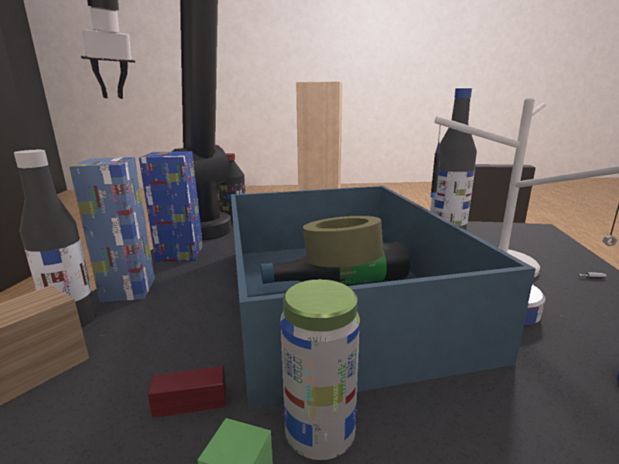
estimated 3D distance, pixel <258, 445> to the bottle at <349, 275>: 32 cm
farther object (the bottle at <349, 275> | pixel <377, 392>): the bottle at <349, 275>
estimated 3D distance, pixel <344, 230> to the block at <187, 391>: 25 cm
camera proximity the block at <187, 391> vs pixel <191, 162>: the block at <187, 391>
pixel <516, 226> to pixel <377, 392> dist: 66 cm
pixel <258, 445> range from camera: 28 cm
